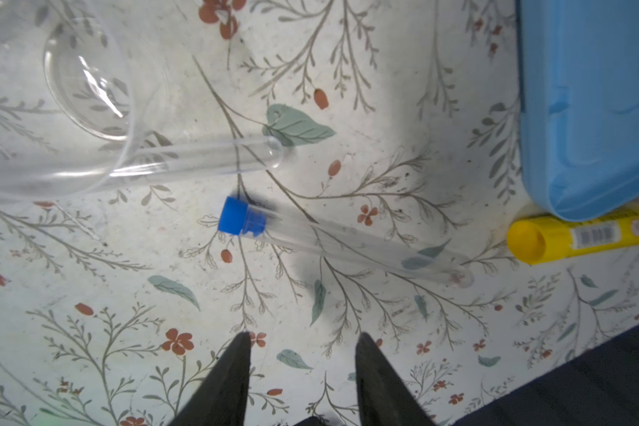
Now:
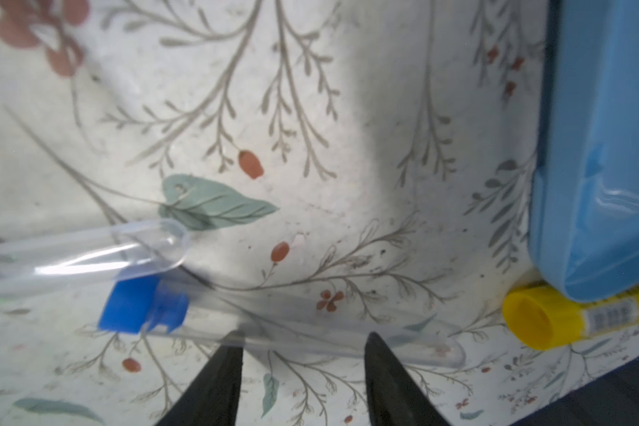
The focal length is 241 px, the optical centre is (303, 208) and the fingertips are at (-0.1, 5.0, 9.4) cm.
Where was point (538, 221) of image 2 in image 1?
[526, 153]
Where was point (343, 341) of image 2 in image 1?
[376, 257]
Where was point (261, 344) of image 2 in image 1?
[316, 250]
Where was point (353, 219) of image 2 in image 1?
[386, 145]
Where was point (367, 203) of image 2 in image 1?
[395, 132]
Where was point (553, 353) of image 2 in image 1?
[561, 298]
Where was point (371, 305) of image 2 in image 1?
[398, 223]
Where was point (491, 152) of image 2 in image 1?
[484, 96]
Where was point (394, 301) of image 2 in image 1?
[416, 222]
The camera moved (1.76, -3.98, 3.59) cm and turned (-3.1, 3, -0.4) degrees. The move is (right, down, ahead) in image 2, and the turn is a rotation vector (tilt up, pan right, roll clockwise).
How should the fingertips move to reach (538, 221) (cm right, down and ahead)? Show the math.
In image 1: (526, 153)
Lens distortion: small
Corrected for the turn = (526, 153) rotated by (3.1, -3, 0.4) degrees = (507, 143)
Disparity in y = 143 - 221 = -78 px
Pixels from centre = 143 - 208 = -65 px
Depth = (focal length * move down - pixels from centre * move ahead) / disparity = (241 * (-3.98) - (-65) * 3.59) / (-78) = (-959.18 - (-233.35)) / (-78) = -725.83 / (-78) = 9.3 cm
Right of the camera = (x - centre x) * depth / focal length = (538 - 303) * 9.3 / 241 = 9.1 cm
Down from the camera = (y - centre y) * depth / focal length = (221 - 208) * 9.3 / 241 = 0.5 cm
Offset = (right, down, depth) - fingertips = (9.1, 0.5, 9.3) - (-0.1, 5.0, 9.4) = (9.2, -4.5, -0.1) cm
Would the fingertips close on that exact spot? no
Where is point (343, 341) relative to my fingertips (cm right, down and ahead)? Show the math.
In image 1: (376, 257)
Lens distortion: small
Corrected for the turn = (376, 257) rotated by (3.1, -3, 0.4) degrees = (362, 243)
Disparity in y = 243 - 341 = -98 px
Pixels from centre = 243 - 208 = 35 px
Depth = (focal length * move down - pixels from centre * move ahead) / disparity = (241 * (-3.98) - 35 * 3.59) / (-98) = (-959.18 - 125.65) / (-98) = -1084.83 / (-98) = 11.1 cm
Right of the camera ≈ 1.8 cm
Down from the camera ≈ 5.8 cm
Offset = (right, down, depth) - fingertips = (1.8, 5.8, 11.1) - (-0.1, 5.0, 9.4) = (1.9, 0.8, 1.7) cm
Would the fingertips close on that exact spot? maybe
